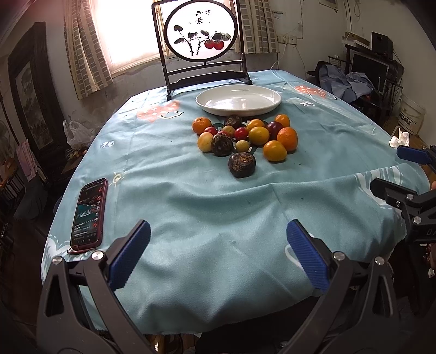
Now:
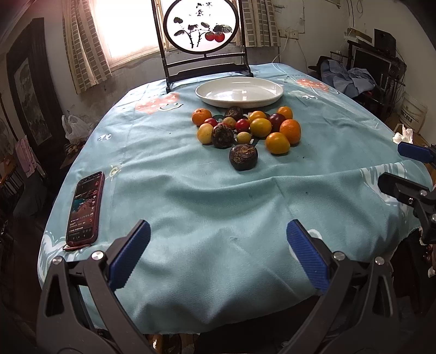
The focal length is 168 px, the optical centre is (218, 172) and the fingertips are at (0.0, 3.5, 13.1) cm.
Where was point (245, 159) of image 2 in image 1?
[243, 167]
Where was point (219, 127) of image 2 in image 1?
[219, 136]
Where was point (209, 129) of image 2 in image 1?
[209, 138]
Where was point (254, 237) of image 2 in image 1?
[252, 241]
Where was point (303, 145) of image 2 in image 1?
[300, 152]
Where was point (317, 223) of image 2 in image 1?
[312, 227]
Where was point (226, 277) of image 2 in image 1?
[226, 278]
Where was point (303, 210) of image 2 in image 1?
[298, 215]
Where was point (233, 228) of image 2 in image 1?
[232, 233]
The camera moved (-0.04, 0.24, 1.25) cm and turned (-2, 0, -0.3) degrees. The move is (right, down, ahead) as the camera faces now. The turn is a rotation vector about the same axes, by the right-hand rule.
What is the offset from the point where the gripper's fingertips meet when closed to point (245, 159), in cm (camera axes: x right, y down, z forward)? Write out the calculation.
Match in image 1: (243, 167)
Lens distortion: small
Without the rotation = (243, 167) rotated by (2, 0, 0.3) degrees = (243, 161)
Parallax in x = 243 − 245 = -2 px, too small to triangulate
Estimated depth ≈ 24.5 cm
Right of the camera = (x − centre x) × depth / focal length = (245 − 218) × 24.5 / 168 = 3.9 cm
Down from the camera = (y − centre y) × depth / focal length = (159 − 172) × 24.5 / 168 = -1.9 cm
From the fingertips = (right, down, depth) − fingertips = (3.9, -1.9, 24.5) − (0.0, 3.5, 13.1) = (3.9, -5.4, 11.4) cm
Would closing now pinch that exact spot? no
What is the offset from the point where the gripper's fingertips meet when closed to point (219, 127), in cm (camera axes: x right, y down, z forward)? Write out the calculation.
Match in image 1: (219, 136)
Lens distortion: small
Without the rotation = (219, 136) rotated by (2, 0, 0.3) degrees = (219, 130)
Parallax in y = 130 − 127 = 3 px, too small to triangulate
Estimated depth ≈ 28.2 cm
Right of the camera ≈ 0.3 cm
Down from the camera ≈ -7.8 cm
From the fingertips = (right, down, depth) − fingertips = (0.3, -7.8, 28.2) − (0.0, 3.5, 13.1) = (0.3, -11.3, 15.1) cm
Would closing now pinch that exact spot? no
